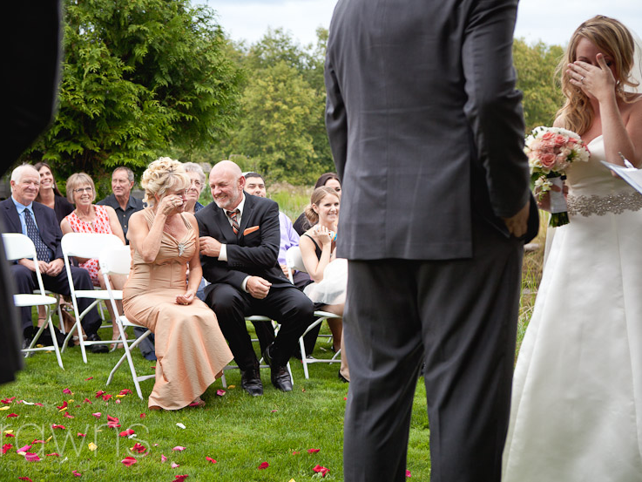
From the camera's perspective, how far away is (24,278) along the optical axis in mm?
7137

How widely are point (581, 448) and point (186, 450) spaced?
7.43 feet

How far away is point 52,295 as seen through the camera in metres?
8.32

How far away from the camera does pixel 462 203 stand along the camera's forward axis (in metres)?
2.03

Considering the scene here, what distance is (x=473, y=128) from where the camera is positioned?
1970mm

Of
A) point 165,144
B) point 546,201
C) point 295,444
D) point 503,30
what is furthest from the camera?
point 165,144

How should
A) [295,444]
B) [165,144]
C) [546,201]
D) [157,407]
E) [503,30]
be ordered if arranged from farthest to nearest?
[165,144] > [157,407] > [295,444] > [546,201] > [503,30]

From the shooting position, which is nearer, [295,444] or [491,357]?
[491,357]

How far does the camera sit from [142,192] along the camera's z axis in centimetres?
1812

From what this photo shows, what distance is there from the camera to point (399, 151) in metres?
2.09

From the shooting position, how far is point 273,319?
6063 millimetres

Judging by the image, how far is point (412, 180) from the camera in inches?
81.7

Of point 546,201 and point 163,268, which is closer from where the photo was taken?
point 546,201

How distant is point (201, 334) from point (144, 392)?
770 millimetres

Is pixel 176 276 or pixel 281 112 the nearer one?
pixel 176 276

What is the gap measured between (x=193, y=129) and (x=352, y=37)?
14.3 metres

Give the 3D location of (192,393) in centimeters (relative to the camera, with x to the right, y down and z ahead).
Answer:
(-98, 116, 509)

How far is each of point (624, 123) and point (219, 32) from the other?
14262mm

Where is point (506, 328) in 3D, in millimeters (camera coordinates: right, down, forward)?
(571, 268, 2060)

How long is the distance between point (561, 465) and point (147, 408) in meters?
3.09

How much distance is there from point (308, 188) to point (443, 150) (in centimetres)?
3232

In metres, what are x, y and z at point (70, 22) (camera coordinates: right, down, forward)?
(-5.18, -4.52, 13.75)

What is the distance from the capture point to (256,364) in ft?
18.9
